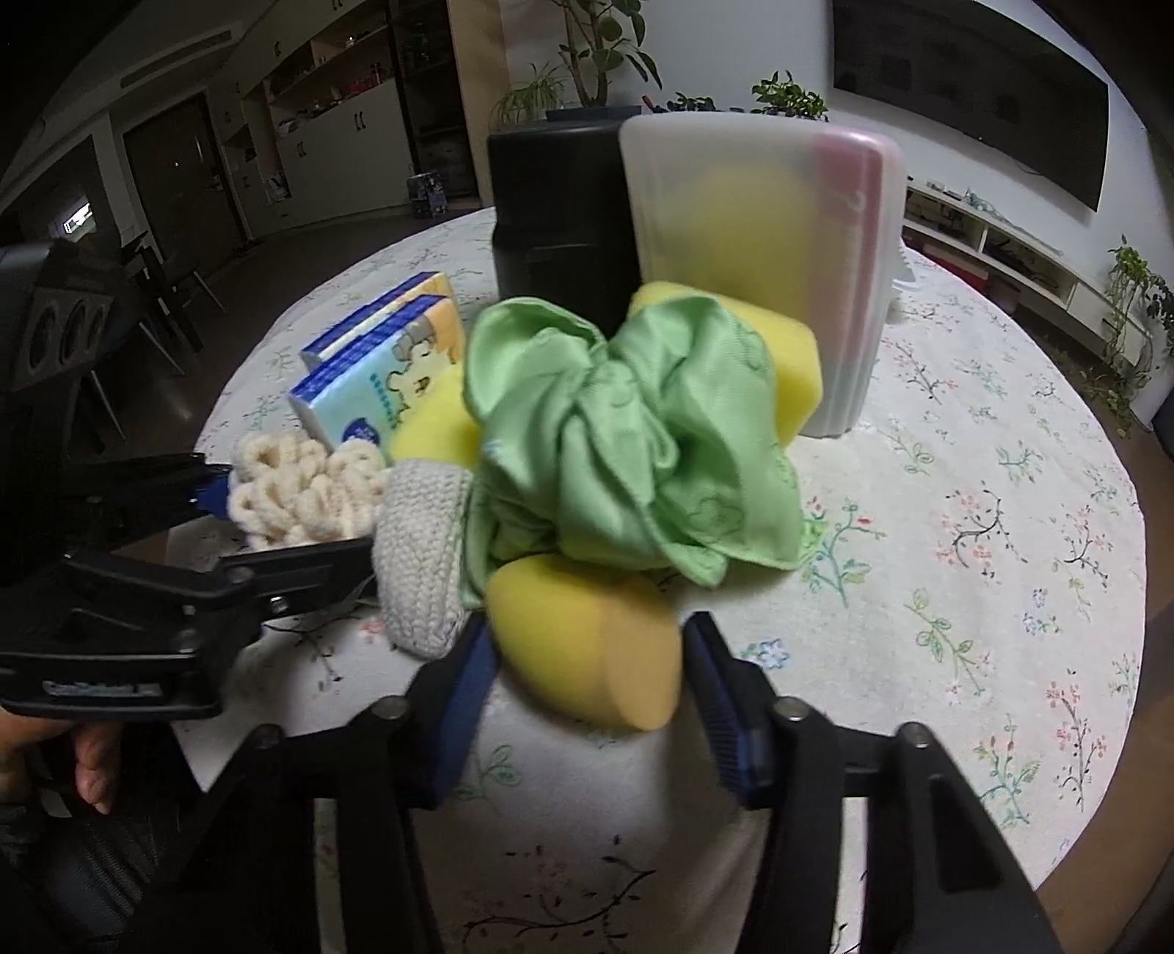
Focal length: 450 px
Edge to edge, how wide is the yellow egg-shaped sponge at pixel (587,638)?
4.8 cm
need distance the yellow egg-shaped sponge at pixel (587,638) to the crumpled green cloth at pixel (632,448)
4.0 cm
